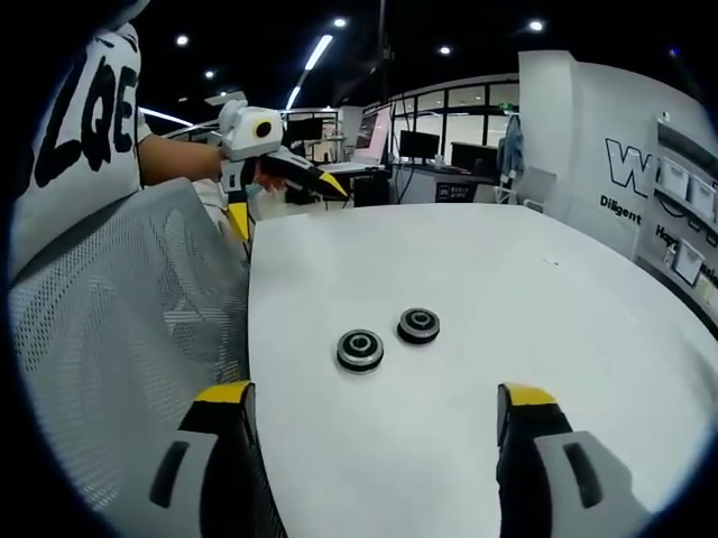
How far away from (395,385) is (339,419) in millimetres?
59

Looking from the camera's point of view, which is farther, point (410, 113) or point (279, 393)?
point (410, 113)

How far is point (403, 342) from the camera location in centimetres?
23.9

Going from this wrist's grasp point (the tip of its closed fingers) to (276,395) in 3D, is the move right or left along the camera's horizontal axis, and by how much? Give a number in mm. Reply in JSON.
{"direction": "left", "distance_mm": 83}

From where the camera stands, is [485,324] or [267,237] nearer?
[485,324]

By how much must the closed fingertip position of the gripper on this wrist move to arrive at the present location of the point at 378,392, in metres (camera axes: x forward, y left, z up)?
(0.060, -0.005, -0.038)

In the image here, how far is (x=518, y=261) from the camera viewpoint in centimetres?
42.2

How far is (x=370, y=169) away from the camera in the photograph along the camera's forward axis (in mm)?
731

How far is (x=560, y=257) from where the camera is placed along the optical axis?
18.20 inches

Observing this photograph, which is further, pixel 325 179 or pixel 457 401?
pixel 325 179

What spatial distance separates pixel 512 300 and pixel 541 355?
0.110m

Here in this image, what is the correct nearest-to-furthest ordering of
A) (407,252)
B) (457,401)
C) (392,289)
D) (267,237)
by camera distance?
(457,401)
(392,289)
(407,252)
(267,237)

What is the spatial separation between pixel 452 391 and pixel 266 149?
351 mm

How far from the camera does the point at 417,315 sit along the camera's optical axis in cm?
24.9

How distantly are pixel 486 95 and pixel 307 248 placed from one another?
149.67 inches

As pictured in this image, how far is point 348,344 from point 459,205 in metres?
0.775

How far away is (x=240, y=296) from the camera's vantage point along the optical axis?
302 millimetres

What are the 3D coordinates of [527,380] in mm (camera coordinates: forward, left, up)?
(183, -160, -105)

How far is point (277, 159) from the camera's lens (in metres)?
0.268

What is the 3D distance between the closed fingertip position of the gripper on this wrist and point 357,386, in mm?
75

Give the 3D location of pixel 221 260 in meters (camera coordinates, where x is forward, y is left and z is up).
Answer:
(0.291, 0.208, 0.022)

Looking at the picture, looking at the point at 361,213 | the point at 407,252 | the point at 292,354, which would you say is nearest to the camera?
the point at 292,354

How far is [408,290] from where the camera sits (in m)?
0.324

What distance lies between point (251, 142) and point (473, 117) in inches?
152.33

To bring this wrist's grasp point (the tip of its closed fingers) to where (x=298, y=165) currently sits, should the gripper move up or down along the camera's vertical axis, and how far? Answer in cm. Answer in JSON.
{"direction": "up", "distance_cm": 19.8}

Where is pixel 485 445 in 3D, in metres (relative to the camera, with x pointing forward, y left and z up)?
(0.134, -0.091, -0.132)

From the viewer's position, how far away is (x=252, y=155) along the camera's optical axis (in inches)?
10.00
